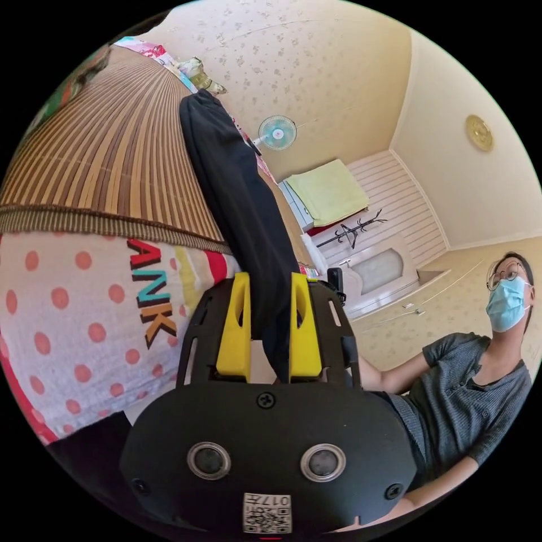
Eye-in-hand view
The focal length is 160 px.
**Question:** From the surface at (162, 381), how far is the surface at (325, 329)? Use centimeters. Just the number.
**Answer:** 10.8

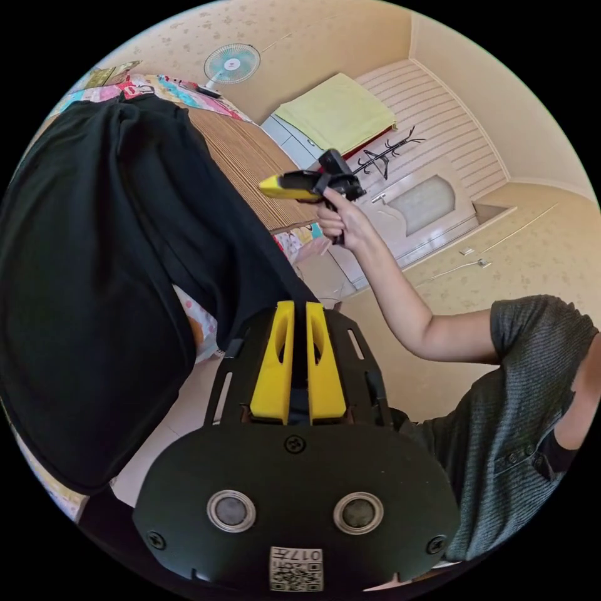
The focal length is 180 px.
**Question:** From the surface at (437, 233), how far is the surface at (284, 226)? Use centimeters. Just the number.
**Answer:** 224.1

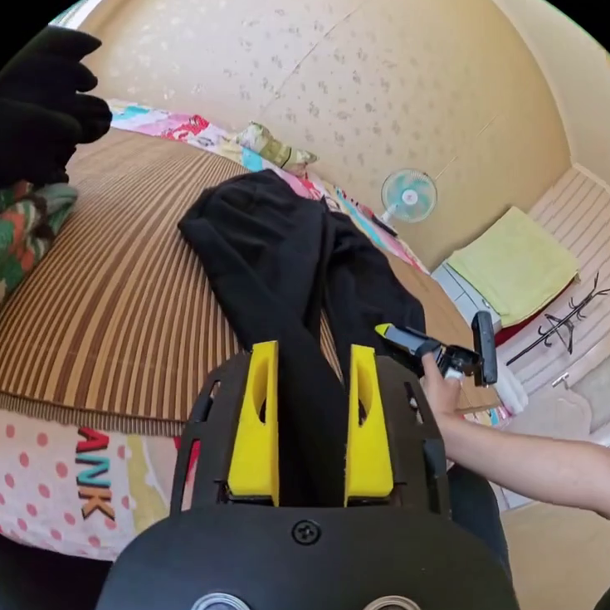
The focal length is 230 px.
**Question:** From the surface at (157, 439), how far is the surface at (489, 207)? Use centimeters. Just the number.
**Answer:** 254.5

